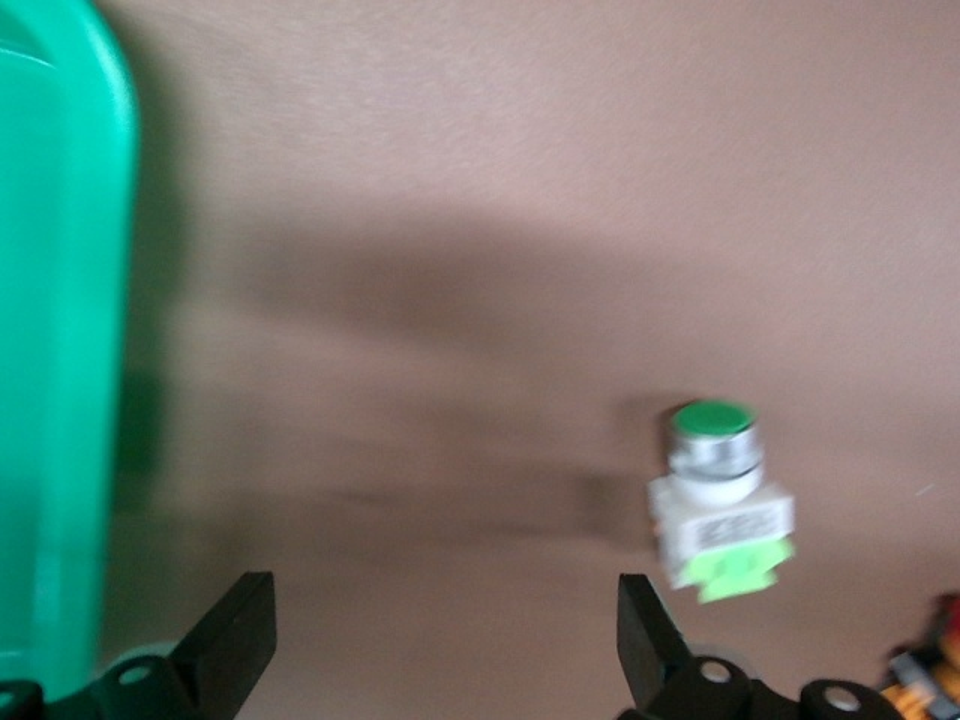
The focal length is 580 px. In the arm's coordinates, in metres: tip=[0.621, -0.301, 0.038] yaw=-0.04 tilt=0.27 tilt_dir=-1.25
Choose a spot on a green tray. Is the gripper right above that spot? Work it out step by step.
Green tray: at (81, 146)
Going straight down, the gripper lands at: (442, 501)
Gap right in the image ≈ -0.079 m
Gap up in the image ≈ 0.119 m
Image right, in the arm's axes = (cos(yaw), sin(yaw)) = (cos(-0.04), sin(-0.04)) = (0.999, -0.040)
Image up, in the arm's axes = (-sin(yaw), cos(yaw)) = (0.040, 0.999)
Move = gap right × image right + gap up × image up = -0.079 × (0.999, -0.040) + 0.119 × (0.040, 0.999) = (-0.074, 0.122) m
Target = tip + move = (0.621, -0.301) + (-0.074, 0.122) = (0.547, -0.179) m
Distance to move = √((-0.074)² + 0.122²) = 0.143 m
Lined up (within 0.02 m)? 0.143 ≥ 0.02, so no
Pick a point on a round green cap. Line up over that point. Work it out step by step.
Round green cap: at (714, 419)
Going straight down, the gripper lands at: (442, 501)
Gap right in the image ≈ 0.090 m
Gap up in the image ≈ 0.033 m
Image right, in the arm's axes = (cos(yaw), sin(yaw)) = (cos(-0.04), sin(-0.04)) = (0.999, -0.040)
Image up, in the arm's axes = (-sin(yaw), cos(yaw)) = (0.040, 0.999)
Move = gap right × image right + gap up × image up = 0.090 × (0.999, -0.040) + 0.033 × (0.040, 0.999) = (0.091, 0.029) m
Target = tip + move = (0.621, -0.301) + (0.091, 0.029) = (0.712, -0.272) m
Distance to move = √(0.091² + 0.029²) = 0.096 m
Lined up to begin with (within 0.02 m)? 0.096 ≥ 0.02, so no
